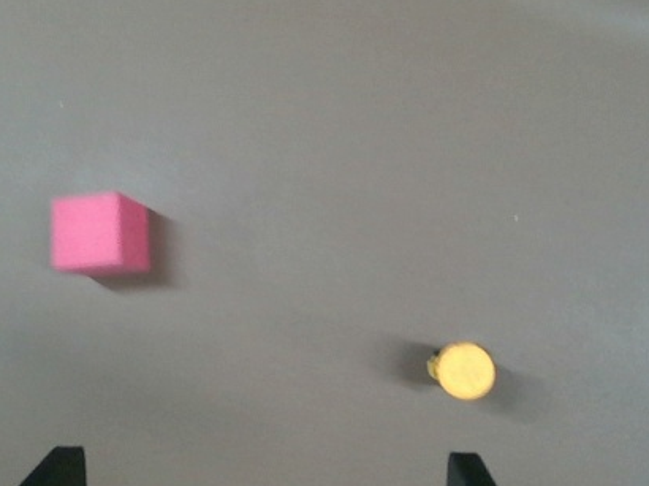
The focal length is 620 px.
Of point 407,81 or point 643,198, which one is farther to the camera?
point 407,81

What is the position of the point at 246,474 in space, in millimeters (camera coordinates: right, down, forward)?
(-66, 193, 506)

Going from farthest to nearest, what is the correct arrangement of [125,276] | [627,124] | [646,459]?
[125,276] → [627,124] → [646,459]

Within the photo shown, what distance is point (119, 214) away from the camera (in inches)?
19.40

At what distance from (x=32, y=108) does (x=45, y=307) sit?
0.19m

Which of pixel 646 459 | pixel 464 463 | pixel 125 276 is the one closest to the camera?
pixel 464 463

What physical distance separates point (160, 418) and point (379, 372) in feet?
0.63

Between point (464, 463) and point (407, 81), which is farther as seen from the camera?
point (407, 81)

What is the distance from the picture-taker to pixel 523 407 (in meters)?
0.48

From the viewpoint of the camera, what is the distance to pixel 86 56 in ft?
1.91

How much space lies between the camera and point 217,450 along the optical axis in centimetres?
51.2

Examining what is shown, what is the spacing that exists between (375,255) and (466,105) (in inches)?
5.87

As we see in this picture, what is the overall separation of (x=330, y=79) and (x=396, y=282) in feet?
0.62

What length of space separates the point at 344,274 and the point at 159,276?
0.541ft

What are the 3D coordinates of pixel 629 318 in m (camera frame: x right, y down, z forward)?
(0.238, 0.060, 0.484)

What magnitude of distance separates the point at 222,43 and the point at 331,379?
31.9cm

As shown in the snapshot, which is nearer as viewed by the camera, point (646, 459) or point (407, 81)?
point (646, 459)

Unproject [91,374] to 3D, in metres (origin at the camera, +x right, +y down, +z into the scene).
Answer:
(-0.208, 0.117, 0.536)

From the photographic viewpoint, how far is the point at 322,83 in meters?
0.55

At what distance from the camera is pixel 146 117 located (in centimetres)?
56.5

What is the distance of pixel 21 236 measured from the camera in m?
0.57

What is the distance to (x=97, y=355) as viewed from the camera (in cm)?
53.8

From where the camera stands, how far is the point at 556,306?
49.2cm
